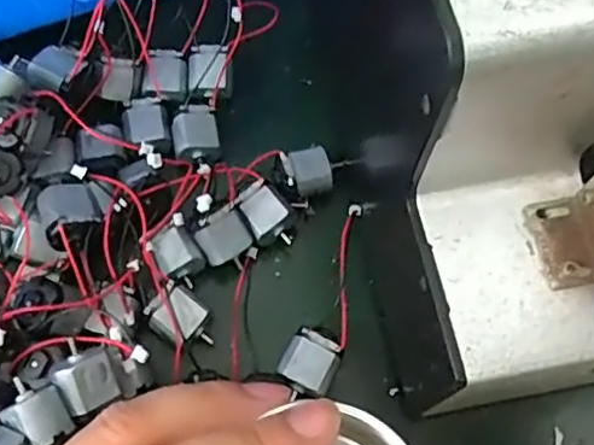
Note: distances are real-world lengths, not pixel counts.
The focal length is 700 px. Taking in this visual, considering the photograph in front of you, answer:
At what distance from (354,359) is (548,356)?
96 mm

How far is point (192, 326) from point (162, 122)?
87mm

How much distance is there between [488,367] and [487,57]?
83mm

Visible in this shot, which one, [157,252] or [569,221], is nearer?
[569,221]

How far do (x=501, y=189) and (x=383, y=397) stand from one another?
0.327ft

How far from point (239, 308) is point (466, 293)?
0.104m

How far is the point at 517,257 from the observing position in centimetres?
19.7

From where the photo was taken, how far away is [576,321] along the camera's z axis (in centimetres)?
19.1

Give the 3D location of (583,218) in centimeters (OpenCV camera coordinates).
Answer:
(8.0, -0.1, 20.0)

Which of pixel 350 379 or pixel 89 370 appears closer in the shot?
pixel 89 370

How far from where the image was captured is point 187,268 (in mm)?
263

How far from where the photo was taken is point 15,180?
9.43 inches

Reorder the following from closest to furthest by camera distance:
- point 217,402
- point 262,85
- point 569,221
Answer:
point 217,402, point 569,221, point 262,85

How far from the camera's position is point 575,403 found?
26.2 centimetres

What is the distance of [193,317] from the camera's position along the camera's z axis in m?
0.254

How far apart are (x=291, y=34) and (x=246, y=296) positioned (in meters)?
0.119

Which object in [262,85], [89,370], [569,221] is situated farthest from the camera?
[262,85]

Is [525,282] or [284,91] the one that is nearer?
[525,282]

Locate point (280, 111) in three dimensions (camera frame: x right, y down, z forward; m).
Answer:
(-0.007, -0.049, 0.311)

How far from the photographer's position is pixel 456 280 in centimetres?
19.5

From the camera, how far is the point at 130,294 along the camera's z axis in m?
0.253

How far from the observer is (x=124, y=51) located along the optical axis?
0.928 ft

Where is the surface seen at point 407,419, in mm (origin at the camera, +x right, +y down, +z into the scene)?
(41, 72, 261)
